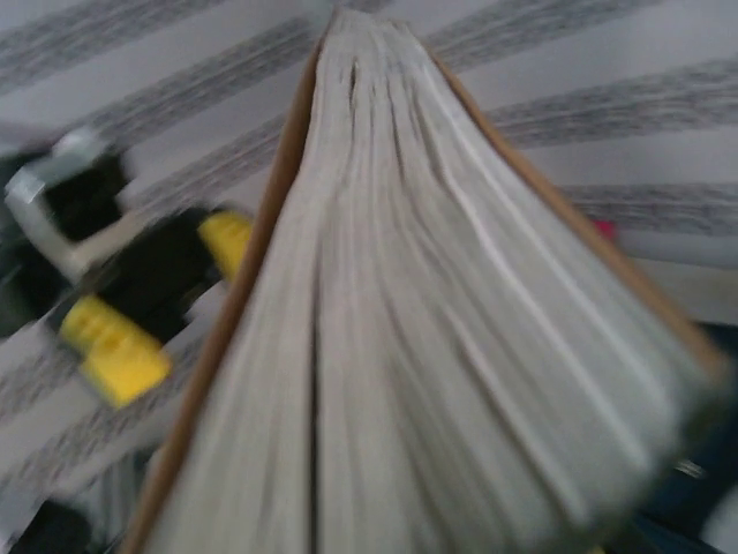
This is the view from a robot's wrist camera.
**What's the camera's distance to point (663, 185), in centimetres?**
54.5 centimetres

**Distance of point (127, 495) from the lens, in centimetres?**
69.7 centimetres

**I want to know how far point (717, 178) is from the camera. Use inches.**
19.4 inches

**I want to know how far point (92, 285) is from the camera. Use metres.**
0.278 metres

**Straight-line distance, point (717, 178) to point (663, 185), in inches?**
2.3 inches

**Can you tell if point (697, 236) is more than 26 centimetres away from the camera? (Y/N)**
Y

